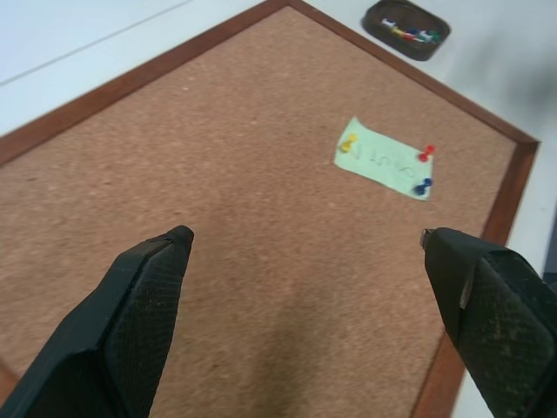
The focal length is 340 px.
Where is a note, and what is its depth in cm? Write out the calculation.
Pixel: (384, 159)
Opposite edges: (338, 140), (432, 175)
Size in the image = √((432 - 338)² + (175 - 140)²) = 100 px
Actual size ≈ 7.7 cm
Depth = focal length · actual size / size in the image = 340 · 7.7 / 100 = 26.2 cm
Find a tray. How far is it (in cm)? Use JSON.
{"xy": [406, 28], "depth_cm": 37.2}
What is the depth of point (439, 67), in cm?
37.2
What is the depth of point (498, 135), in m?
0.306
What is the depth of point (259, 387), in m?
0.167
